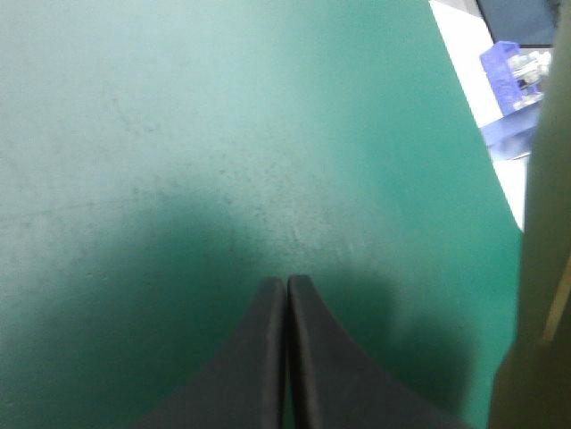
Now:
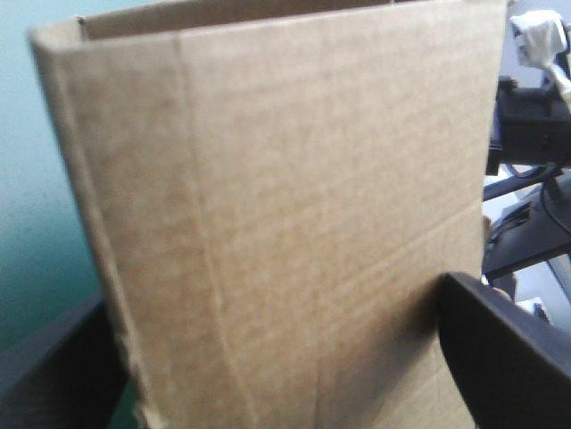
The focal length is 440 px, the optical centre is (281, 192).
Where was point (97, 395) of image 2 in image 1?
on the gripper
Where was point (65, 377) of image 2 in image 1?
on the gripper
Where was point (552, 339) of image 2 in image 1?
on the gripper
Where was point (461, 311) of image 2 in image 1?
on the gripper
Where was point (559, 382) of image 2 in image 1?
on the gripper
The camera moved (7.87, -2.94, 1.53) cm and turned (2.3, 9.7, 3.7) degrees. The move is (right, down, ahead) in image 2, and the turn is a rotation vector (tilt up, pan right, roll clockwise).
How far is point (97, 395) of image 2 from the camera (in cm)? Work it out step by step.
In image 1: it moves with the camera, so can't triangulate
Depth by eye ≈ 9.9 cm
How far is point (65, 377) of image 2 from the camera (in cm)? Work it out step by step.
In image 1: it moves with the camera, so can't triangulate
Depth by eye ≈ 8.6 cm
